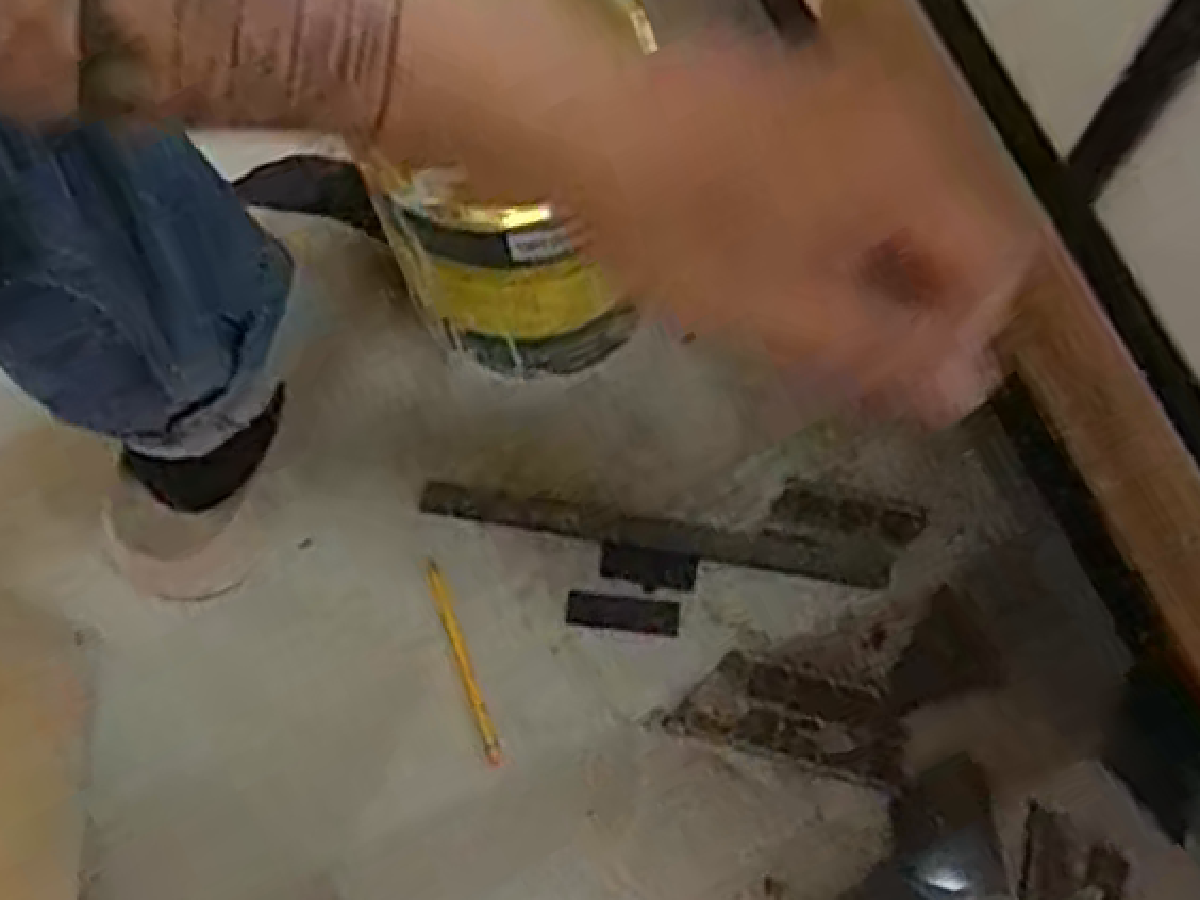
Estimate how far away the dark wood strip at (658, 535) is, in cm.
77.3
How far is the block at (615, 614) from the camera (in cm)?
76.3
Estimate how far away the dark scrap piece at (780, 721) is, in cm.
74.8
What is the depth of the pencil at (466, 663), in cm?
75.4
